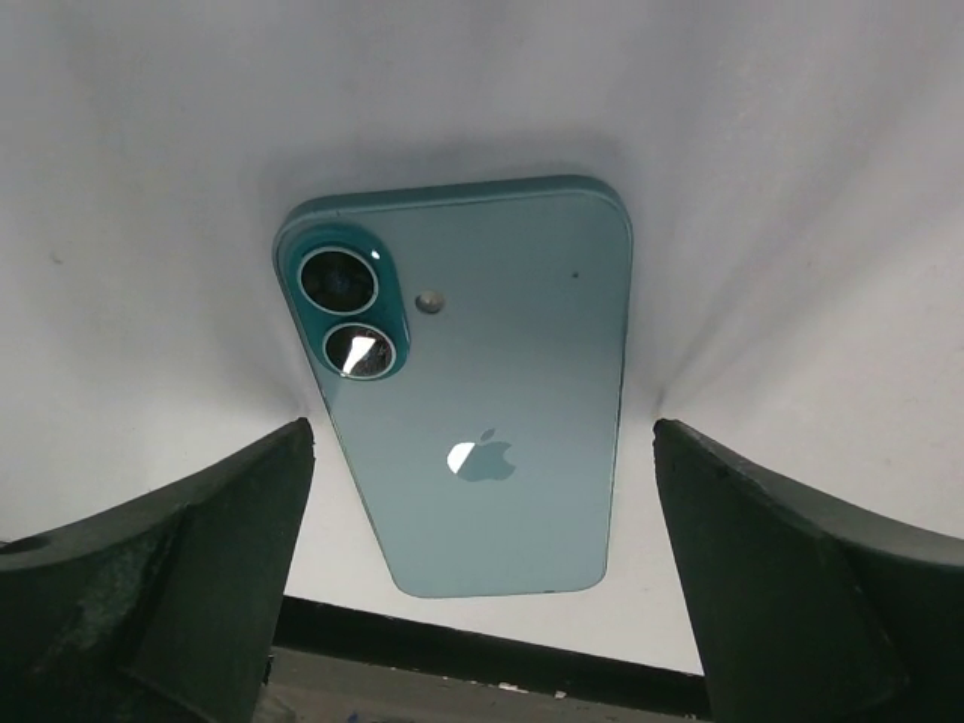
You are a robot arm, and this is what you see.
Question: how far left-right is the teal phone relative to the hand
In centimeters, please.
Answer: left: 0.1 cm

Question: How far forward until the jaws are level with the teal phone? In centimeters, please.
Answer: approximately 0.8 cm

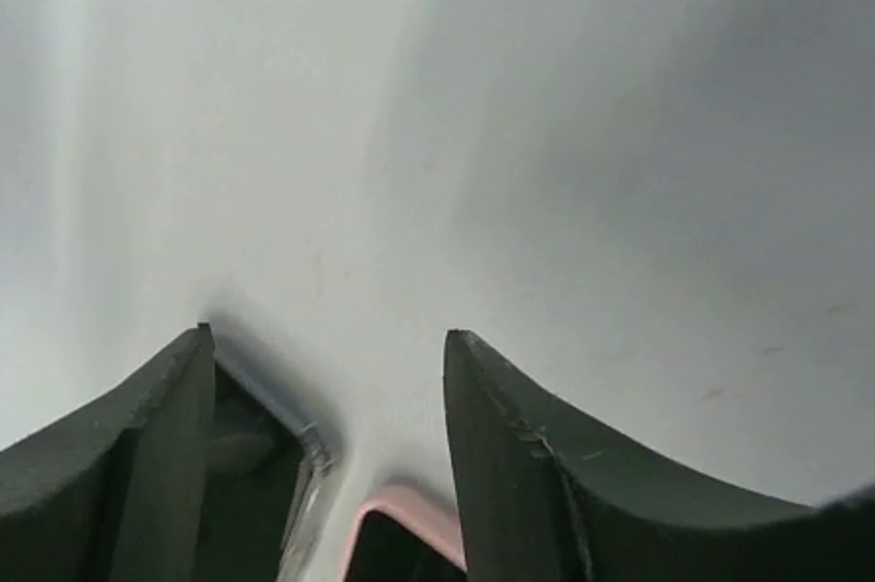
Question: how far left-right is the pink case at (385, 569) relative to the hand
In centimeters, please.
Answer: right: 1.7 cm

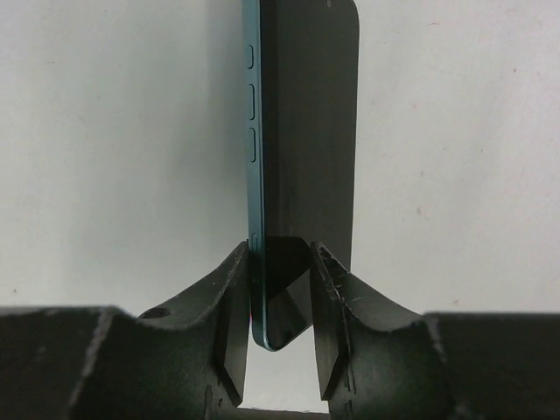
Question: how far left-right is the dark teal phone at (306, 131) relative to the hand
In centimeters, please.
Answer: right: 1.1 cm

